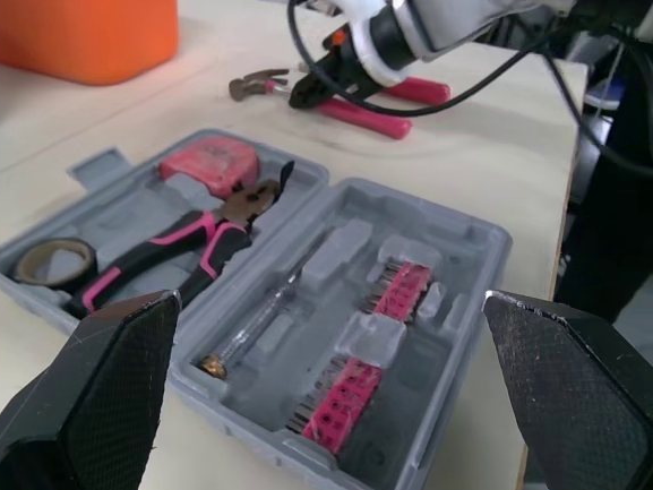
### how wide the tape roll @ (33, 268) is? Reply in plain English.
4.4 cm or so.

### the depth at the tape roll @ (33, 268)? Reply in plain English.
Looks like 24.9 cm.

